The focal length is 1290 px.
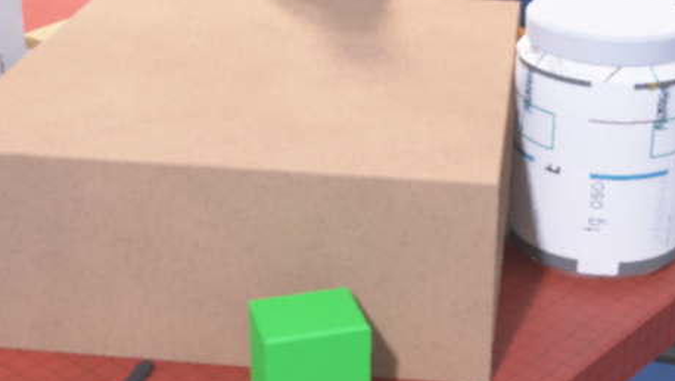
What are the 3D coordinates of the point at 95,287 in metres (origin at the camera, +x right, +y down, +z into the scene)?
(-0.100, 0.040, 0.540)

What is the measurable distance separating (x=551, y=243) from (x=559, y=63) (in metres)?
0.088

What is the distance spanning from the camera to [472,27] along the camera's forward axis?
66.5 cm

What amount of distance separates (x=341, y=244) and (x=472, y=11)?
22.5 centimetres

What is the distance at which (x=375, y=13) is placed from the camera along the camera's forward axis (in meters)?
0.686

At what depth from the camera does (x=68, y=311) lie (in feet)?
1.795

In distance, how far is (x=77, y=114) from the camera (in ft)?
1.828

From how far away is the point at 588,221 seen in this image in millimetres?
591

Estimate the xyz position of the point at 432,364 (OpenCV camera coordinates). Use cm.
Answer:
(3.9, 7.1, 52.9)

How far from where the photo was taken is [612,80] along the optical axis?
56.1 cm

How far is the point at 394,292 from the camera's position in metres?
0.518

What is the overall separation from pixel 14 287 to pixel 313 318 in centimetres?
13.7

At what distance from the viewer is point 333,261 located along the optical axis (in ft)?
1.694
